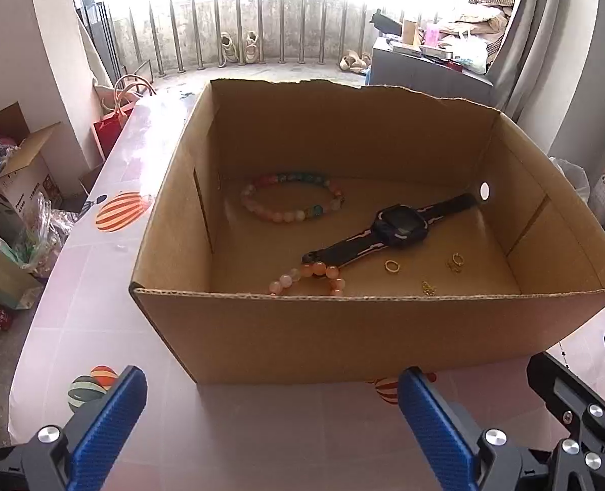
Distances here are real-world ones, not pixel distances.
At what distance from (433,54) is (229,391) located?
1.466 m

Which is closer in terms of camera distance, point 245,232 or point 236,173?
point 245,232

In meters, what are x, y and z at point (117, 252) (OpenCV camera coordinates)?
(-0.165, 0.002, 0.246)

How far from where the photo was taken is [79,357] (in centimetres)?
18.0

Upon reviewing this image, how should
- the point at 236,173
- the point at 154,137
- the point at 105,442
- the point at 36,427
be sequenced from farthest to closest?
the point at 154,137, the point at 236,173, the point at 36,427, the point at 105,442

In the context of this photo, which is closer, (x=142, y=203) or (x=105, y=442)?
(x=105, y=442)

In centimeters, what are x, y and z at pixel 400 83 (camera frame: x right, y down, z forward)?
(43.5, -71.1, 117.9)

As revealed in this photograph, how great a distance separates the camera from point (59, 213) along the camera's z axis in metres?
0.753

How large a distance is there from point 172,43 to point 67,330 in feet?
7.329

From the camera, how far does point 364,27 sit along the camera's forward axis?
1.830 meters

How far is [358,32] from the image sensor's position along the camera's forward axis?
1.859 metres

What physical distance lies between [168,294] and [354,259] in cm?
18.8

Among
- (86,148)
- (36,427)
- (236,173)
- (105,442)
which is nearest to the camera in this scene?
(105,442)

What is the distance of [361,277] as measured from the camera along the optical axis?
25.2 centimetres

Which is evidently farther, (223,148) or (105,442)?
(223,148)

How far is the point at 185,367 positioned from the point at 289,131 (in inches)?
8.97

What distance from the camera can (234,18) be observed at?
1679 mm

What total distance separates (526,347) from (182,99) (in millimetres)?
562

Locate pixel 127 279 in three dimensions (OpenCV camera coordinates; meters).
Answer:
(-0.144, 0.025, 0.227)

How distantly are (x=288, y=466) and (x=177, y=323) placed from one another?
0.117 m

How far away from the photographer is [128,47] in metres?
1.617

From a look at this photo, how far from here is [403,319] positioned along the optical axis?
0.113 m

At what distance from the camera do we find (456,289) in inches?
9.80
